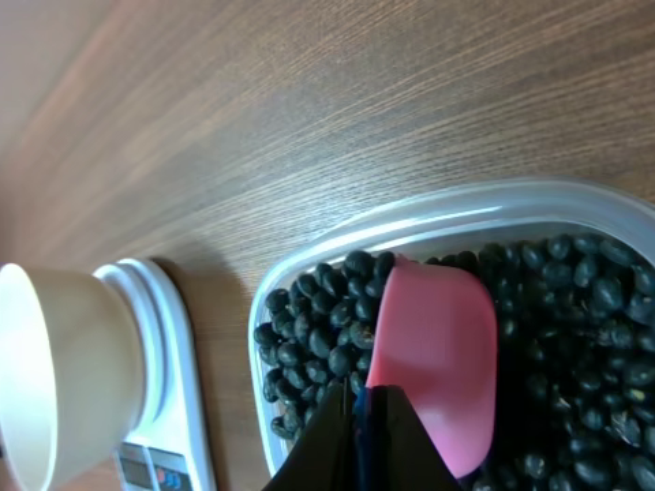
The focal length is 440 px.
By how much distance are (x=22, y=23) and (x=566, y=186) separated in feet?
1.839

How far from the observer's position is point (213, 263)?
0.341 metres

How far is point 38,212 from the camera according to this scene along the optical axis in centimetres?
65.2

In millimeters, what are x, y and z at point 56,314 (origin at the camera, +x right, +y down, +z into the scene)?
(-172, 44, 298)

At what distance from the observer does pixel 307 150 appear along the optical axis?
0.265m

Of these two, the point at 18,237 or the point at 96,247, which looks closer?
the point at 96,247

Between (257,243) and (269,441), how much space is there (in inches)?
5.82

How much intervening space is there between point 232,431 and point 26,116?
1.868 ft

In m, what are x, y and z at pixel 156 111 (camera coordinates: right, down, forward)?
(-0.146, -0.116, 0.394)

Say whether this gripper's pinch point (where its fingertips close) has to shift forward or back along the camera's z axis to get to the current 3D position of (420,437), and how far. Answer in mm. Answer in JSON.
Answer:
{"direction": "back", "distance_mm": 27}

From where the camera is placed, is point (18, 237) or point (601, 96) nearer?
point (601, 96)

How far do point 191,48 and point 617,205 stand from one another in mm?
339

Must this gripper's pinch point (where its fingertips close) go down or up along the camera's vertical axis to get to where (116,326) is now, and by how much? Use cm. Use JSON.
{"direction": "down", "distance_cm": 2.3}

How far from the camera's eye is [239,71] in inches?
12.15

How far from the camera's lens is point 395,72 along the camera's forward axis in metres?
0.219

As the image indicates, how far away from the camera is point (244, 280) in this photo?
31.4 centimetres

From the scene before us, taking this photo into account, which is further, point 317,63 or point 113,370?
point 113,370

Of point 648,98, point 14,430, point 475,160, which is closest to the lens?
point 648,98

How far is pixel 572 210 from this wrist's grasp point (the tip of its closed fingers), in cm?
6.6

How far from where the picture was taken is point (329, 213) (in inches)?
10.00

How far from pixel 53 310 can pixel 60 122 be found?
36.6cm

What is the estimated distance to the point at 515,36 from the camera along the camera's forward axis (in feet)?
0.576

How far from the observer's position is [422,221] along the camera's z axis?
0.131 metres

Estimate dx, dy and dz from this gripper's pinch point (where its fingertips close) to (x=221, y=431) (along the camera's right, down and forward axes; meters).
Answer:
(-0.088, 0.107, 0.249)

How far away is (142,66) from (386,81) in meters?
0.280

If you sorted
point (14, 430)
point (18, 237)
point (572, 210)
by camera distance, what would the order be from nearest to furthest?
point (572, 210) < point (14, 430) < point (18, 237)

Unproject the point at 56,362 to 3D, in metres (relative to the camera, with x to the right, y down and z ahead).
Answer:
(-0.164, 0.071, 0.284)
